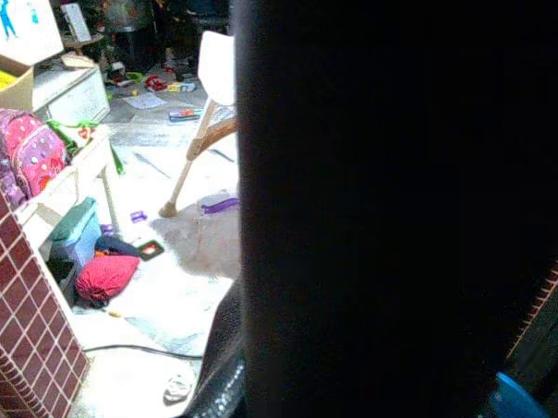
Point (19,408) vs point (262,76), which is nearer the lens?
Point (262,76).
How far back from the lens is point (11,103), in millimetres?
910 millimetres.
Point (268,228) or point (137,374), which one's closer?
Point (268,228).
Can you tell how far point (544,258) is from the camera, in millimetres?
56 millimetres.
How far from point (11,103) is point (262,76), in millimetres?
1099 millimetres.
